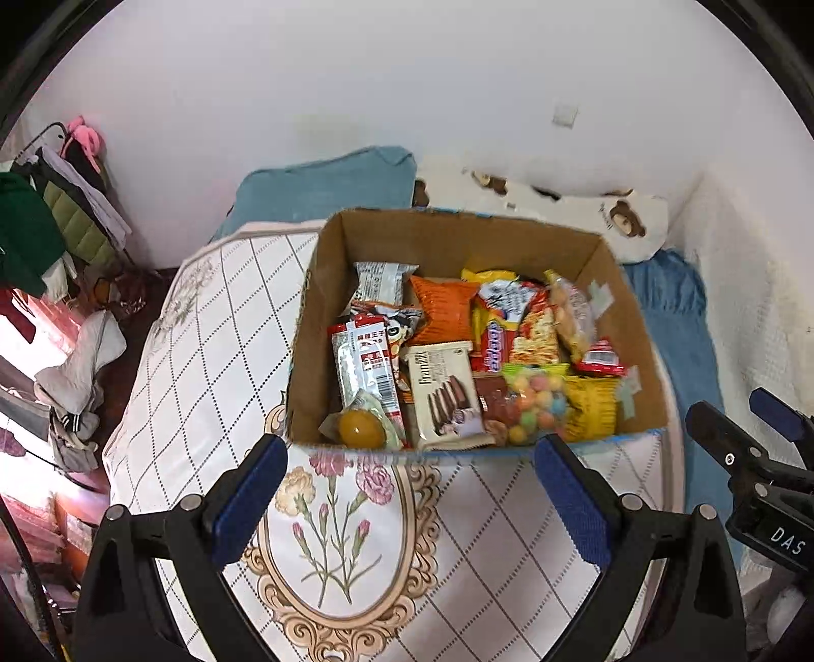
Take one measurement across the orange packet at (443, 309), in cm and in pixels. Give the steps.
Physical span ≈ 7.0 cm
Edges: (443, 343), (444, 280)
Span in the image = √((444 − 443)² + (343 − 280)²) = 63 px
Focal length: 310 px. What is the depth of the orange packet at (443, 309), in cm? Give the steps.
Distance = focal length × physical span ÷ span in the image = 310 × 7.0 ÷ 63 = 34.4 cm
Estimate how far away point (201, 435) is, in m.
0.29
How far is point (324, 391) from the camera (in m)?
0.29
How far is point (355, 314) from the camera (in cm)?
31.8
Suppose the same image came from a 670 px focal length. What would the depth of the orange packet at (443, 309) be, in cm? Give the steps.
Distance = focal length × physical span ÷ span in the image = 670 × 7.0 ÷ 63 = 74.4 cm
